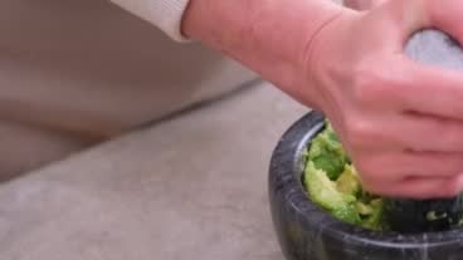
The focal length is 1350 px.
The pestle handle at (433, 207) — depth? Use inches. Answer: 24.2 inches.
